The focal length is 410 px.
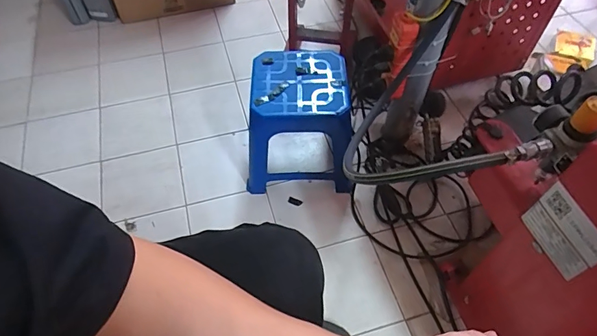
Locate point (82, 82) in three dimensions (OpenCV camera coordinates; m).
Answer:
(-0.694, -0.276, 1.307)

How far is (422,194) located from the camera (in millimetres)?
1030

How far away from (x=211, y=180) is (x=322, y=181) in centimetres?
29.6

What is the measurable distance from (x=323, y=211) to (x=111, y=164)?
0.587 meters

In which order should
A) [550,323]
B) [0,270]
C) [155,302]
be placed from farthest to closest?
[550,323] > [155,302] > [0,270]

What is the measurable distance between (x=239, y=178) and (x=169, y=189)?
0.186 meters

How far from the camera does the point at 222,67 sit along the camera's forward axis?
1.332 metres

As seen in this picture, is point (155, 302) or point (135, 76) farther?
point (135, 76)

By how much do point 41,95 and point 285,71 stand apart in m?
0.879

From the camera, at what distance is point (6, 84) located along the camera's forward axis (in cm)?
136.5

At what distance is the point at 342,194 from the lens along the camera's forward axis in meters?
1.029

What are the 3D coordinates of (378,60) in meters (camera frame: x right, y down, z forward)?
(0.180, -0.243, 0.917)

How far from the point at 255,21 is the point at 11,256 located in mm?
1449

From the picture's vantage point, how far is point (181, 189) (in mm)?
1073

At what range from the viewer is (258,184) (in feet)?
3.390

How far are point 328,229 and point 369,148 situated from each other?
263 millimetres

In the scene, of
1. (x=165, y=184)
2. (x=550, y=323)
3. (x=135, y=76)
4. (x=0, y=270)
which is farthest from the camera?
(x=135, y=76)

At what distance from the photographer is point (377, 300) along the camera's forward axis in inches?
34.10

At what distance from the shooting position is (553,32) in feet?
4.683

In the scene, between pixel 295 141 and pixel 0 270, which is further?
pixel 295 141

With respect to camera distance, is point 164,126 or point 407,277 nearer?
point 407,277

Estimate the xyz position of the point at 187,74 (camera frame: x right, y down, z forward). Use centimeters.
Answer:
(-35.6, -29.8, 130.5)

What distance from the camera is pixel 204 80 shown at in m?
1.292
